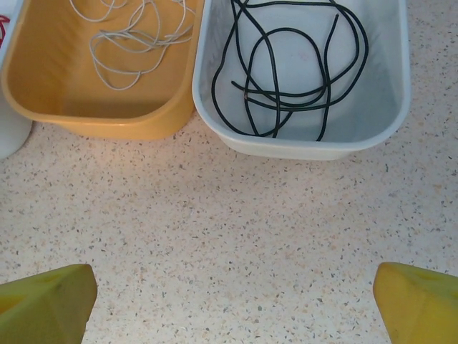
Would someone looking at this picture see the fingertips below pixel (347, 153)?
Yes.
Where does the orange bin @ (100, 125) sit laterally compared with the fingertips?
Roughly 103 mm to the left for the orange bin @ (100, 125).
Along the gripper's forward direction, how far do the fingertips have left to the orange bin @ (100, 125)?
Still 144 mm.
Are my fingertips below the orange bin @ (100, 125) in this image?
Yes.
